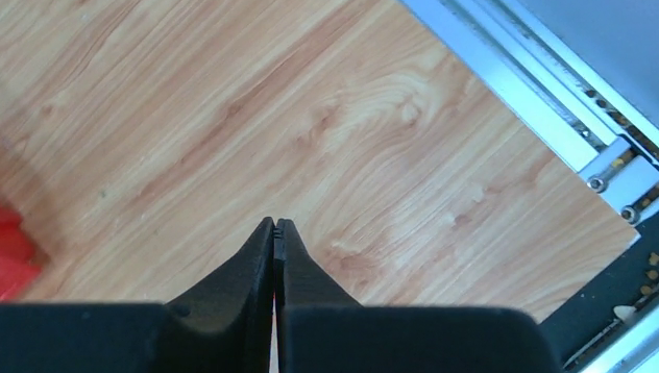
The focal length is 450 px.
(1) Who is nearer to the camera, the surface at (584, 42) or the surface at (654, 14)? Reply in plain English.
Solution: The nearer one is the surface at (654, 14).
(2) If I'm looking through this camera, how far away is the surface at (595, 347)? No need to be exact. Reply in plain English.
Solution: The depth is 12 in.
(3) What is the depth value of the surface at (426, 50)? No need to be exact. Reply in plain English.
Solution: Roughly 13 in.
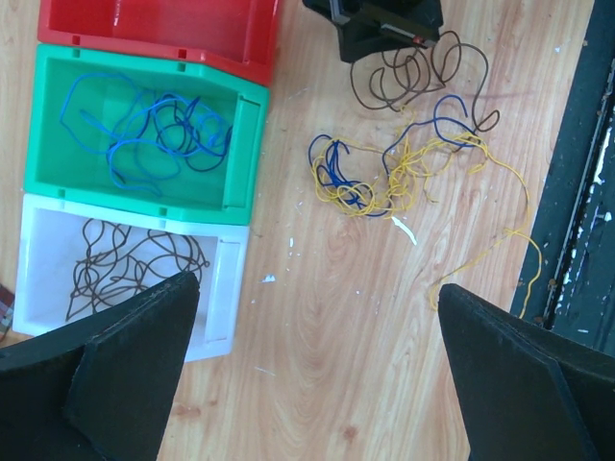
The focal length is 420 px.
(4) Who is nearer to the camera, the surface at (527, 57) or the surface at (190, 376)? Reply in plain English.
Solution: The nearer one is the surface at (527, 57).
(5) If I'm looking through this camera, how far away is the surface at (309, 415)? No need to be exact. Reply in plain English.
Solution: The depth is 16 in.
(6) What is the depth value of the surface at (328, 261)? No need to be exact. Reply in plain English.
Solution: Roughly 16 in.
